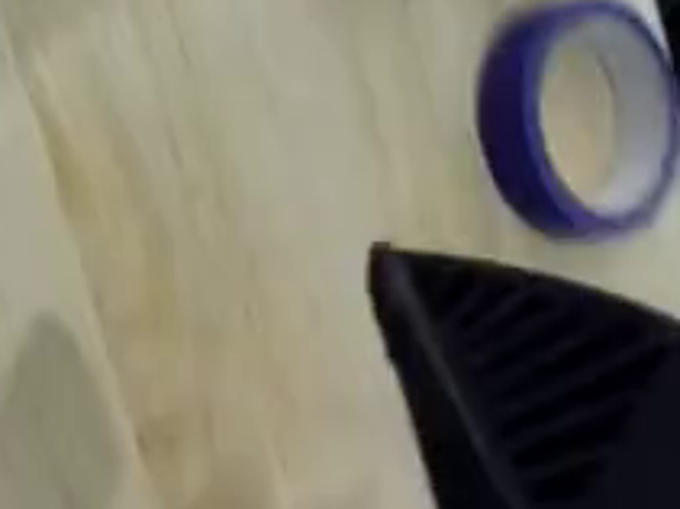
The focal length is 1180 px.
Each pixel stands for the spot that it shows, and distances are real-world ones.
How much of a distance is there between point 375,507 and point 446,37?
0.185m

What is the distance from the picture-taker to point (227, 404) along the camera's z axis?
0.414 meters

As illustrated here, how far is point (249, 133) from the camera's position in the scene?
0.422 m

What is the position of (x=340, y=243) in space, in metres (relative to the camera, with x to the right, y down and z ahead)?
(-0.001, -0.004, 0.448)

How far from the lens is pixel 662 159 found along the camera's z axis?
0.535m

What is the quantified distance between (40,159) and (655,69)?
0.286 meters

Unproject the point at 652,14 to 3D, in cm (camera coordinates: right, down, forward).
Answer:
(13.7, -10.9, 56.5)

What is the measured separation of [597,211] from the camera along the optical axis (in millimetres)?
513

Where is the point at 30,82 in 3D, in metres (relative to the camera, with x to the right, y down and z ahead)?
(-0.098, -0.055, 0.366)

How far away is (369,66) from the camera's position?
45.8 centimetres

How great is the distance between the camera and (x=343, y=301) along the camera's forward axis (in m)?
0.448

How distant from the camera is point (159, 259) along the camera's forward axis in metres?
0.397

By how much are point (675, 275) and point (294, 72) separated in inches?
8.86

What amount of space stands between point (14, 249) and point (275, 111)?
115mm

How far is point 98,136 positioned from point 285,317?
0.098m

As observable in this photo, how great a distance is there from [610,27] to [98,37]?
0.778 ft

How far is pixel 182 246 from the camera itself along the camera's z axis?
0.403 meters

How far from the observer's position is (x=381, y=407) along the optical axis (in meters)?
0.459
